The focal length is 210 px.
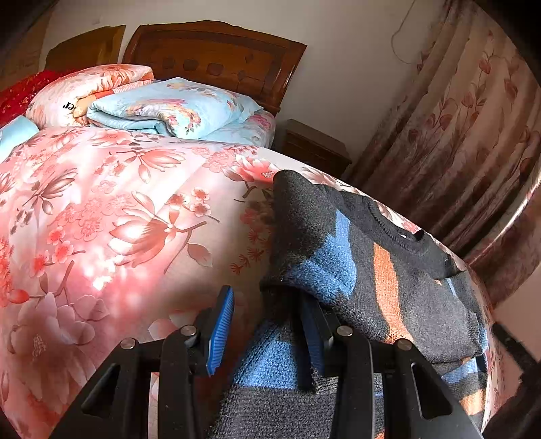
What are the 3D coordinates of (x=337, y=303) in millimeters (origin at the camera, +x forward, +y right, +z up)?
(101, 37, -36)

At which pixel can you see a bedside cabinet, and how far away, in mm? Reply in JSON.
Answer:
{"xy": [314, 145], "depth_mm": 1249}

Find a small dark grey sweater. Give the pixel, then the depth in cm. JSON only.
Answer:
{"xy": [389, 270], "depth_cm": 18.4}

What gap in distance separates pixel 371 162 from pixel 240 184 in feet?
4.47

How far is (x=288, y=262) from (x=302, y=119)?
1626 mm

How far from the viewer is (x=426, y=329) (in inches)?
5.63

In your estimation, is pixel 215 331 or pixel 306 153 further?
pixel 306 153

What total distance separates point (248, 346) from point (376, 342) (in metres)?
0.07

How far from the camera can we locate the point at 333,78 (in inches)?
45.33

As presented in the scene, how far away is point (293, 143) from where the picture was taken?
4.144ft

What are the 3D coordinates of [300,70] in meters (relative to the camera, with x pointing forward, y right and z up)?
(1.162, 0.253, 1.217)

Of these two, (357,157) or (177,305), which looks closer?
(177,305)

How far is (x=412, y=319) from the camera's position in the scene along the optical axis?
145 millimetres

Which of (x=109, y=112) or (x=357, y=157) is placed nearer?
(x=109, y=112)

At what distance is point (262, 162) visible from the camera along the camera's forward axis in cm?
28.0

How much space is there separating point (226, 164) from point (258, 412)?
0.24 metres

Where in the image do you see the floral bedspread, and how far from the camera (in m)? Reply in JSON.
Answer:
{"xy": [101, 220], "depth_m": 0.127}

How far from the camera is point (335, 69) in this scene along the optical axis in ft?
3.60

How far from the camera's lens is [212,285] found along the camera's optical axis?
0.458 feet

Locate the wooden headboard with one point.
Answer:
(216, 57)

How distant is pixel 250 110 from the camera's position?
1040 millimetres
